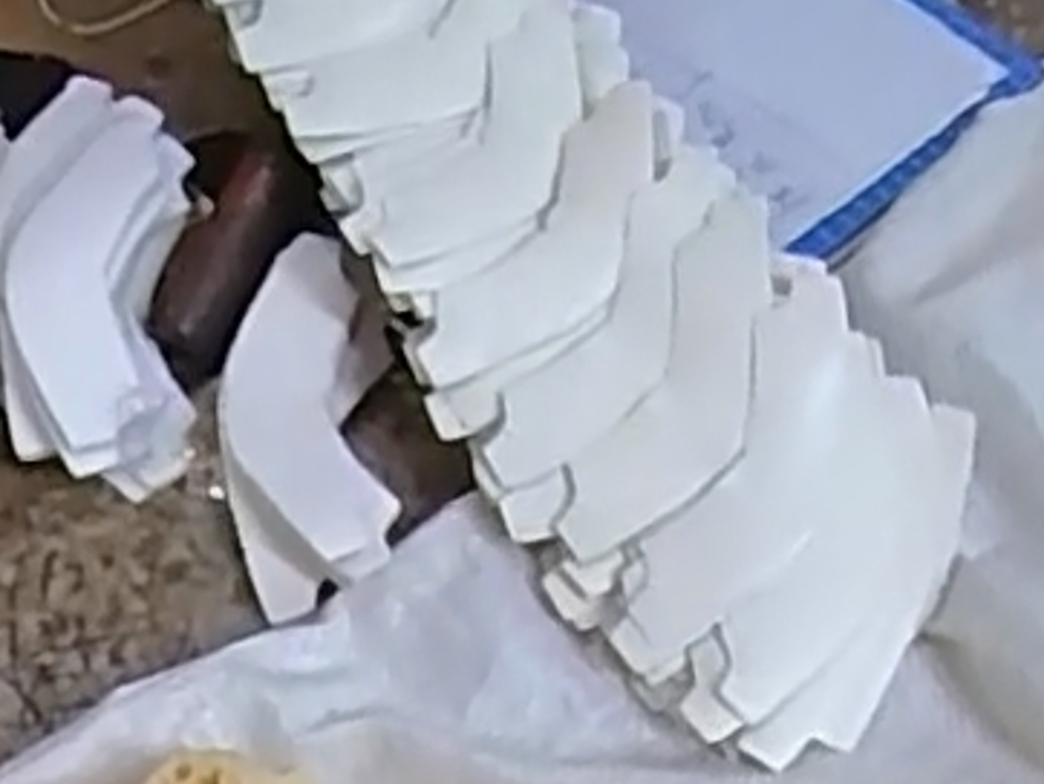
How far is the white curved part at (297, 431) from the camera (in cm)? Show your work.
Endpoints: (293, 242), (314, 609)
Physical size ~ 11.4 cm
Size in pixels = sqrt((314 - 293)**2 + (609 - 242)**2) = 368 px
Focal length ~ 1710 px
Distance from the camera = focal length * physical size / size in pixels = 1710 * 11.4 / 368 = 53.0 cm
